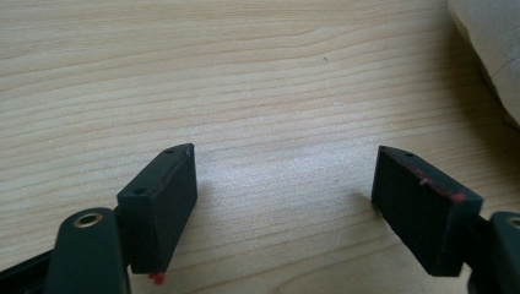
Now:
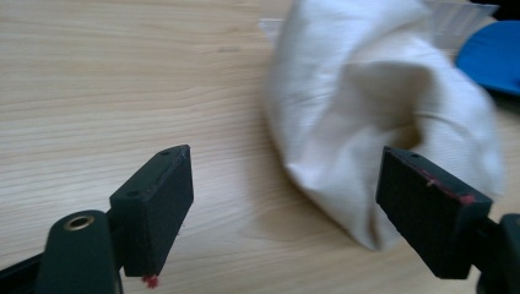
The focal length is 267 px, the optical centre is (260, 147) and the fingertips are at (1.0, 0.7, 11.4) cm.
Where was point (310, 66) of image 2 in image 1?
out of view
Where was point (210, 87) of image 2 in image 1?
[343, 27]
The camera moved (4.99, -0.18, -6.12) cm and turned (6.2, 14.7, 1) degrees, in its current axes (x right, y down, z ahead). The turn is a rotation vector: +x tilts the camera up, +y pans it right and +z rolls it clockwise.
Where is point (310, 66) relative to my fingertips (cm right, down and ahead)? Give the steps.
Match in image 1: out of view, so can't triangulate
Depth by eye ~ 16.4 cm
Right of the camera = (x - centre x) * depth / focal length = (310 - 260) * 16.4 / 267 = 3.1 cm
Down from the camera = (y - centre y) * depth / focal length = (66 - 147) * 16.4 / 267 = -5.0 cm
From the fingertips = (right, down, depth) - fingertips = (3.1, -5.0, 16.4) - (1.0, 0.7, 11.4) = (2.1, -5.7, 5.0) cm
Between the fingers? no
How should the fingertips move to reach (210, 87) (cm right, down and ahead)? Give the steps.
Match in image 1: (343, 27)
Lens distortion: small
Corrected for the turn = (343, 27) rotated by (-6.2, -14.7, -1) degrees = (268, 64)
Shift in x = 268 - 210 = 58 px
Pixels from centre = 268 - 260 = 8 px
Depth = (focal length * move right - pixels from centre * move ahead) / shift = (267 * 4.99 - 8 * (-6.12)) / 58 = (1332.33 - (-48.96)) / 58 = 1381.29 / 58 = 23.8 cm
Right of the camera = (x - centre x) * depth / focal length = (210 - 260) * 23.8 / 267 = -4.5 cm
Down from the camera = (y - centre y) * depth / focal length = (87 - 147) * 23.8 / 267 = -5.3 cm
From the fingertips = (right, down, depth) - fingertips = (-4.5, -5.3, 23.8) - (1.0, 0.7, 11.4) = (-5.5, -6.0, 12.4) cm
Between the fingers? no
